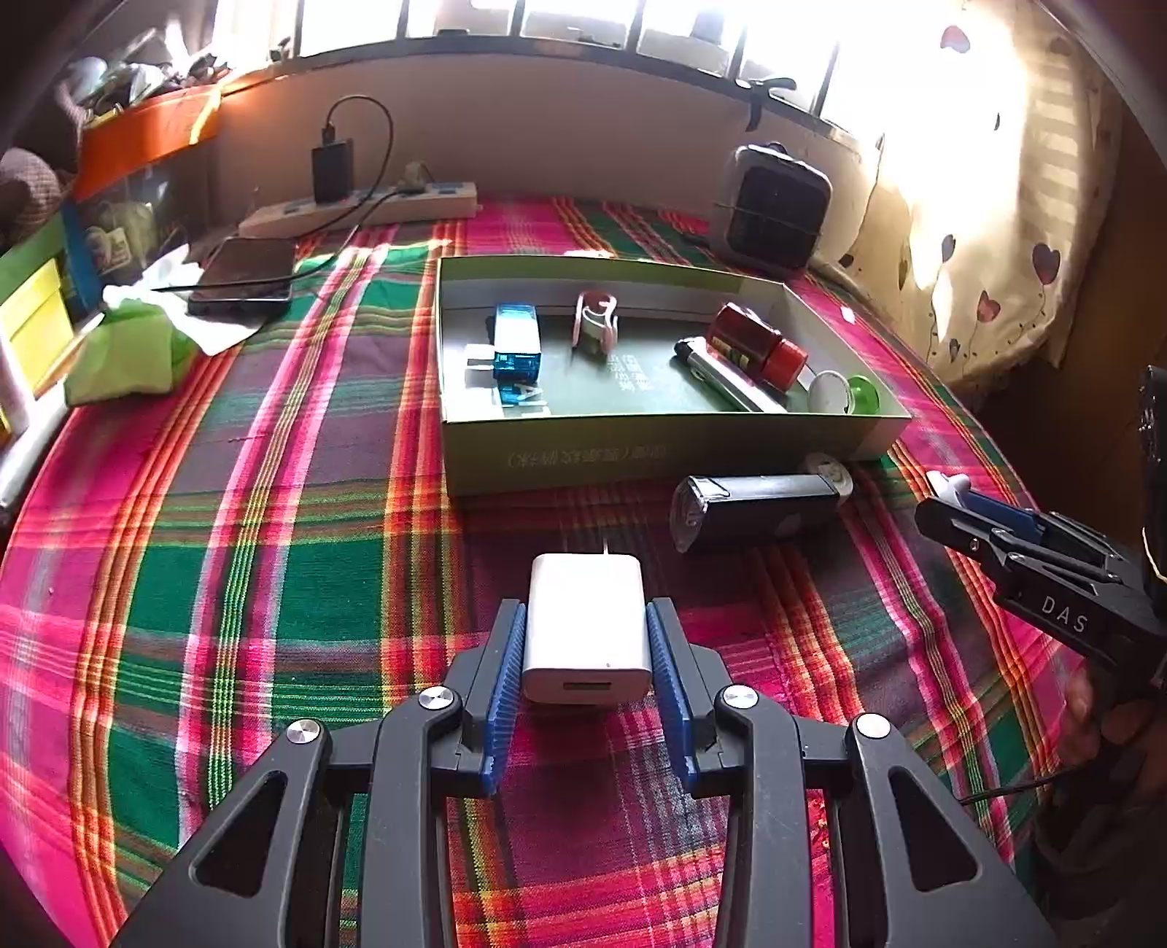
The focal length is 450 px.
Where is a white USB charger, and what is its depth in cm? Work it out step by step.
Location: (588, 626)
Opposite edges: (526, 630), (647, 630)
Size in pixels = 647 - 526 = 121 px
True size ≈ 3.0 cm
Depth = focal length · true size / size in pixels = 450 · 3.0 / 121 = 11.2 cm
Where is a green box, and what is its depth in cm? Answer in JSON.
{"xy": [656, 448], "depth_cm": 16.2}
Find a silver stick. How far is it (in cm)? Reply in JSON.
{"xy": [729, 380], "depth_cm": 22.0}
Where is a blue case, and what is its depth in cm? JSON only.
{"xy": [516, 342], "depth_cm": 19.9}
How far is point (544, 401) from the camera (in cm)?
19.7
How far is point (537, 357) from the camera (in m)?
0.198
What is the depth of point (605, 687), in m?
0.106
